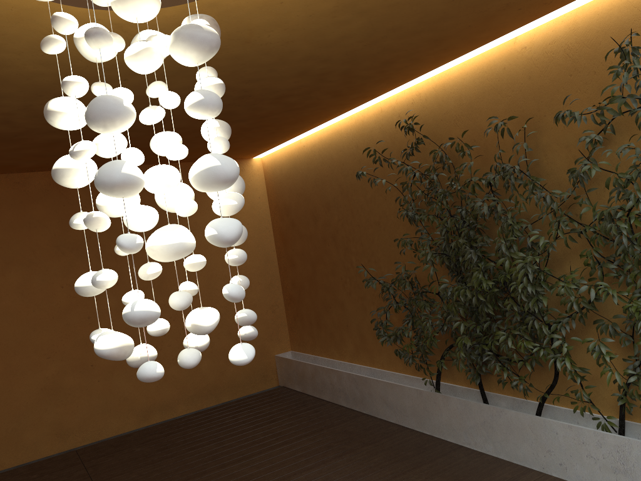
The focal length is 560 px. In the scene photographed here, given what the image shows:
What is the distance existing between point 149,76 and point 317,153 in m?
2.90

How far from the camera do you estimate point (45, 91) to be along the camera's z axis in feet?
11.4

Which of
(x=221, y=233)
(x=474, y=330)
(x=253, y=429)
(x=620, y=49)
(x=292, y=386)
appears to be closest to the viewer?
(x=221, y=233)

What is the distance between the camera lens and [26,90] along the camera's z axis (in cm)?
338

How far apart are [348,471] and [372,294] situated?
1865mm

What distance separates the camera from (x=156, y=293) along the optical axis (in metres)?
6.54

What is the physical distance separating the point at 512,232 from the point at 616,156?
0.79m

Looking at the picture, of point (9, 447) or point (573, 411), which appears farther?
point (9, 447)

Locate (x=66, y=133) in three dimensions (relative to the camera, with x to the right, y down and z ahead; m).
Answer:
(-2.09, -0.88, 4.56)

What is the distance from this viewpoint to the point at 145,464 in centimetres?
513

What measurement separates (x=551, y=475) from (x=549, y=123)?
7.76ft

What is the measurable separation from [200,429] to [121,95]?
477 centimetres

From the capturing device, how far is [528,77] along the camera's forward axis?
3781mm

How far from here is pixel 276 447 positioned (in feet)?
16.6

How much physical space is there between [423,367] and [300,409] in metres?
1.64

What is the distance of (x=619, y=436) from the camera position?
3.30 meters

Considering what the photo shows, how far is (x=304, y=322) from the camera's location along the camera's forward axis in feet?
22.9

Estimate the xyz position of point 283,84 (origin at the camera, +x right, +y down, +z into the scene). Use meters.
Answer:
(-0.28, -1.15, 4.10)

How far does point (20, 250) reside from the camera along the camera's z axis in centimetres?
585

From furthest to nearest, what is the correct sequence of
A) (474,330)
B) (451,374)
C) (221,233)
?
(451,374) → (474,330) → (221,233)

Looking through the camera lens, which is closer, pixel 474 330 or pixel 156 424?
pixel 474 330

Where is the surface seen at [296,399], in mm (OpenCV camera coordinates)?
(-281, 1853, 6481)
